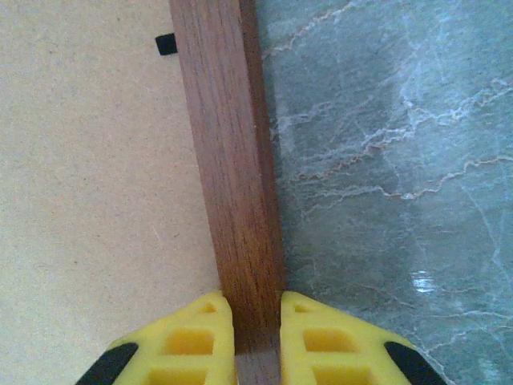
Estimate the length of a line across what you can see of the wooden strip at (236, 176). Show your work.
Real span ≈ 1.8 cm
Opposite edges: (202, 182), (272, 171)
Apparent span = sqrt((272 - 202)^2 + (182 - 171)^2) = 71 px
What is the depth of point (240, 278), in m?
0.083
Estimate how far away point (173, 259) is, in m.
0.103
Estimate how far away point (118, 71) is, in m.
0.086
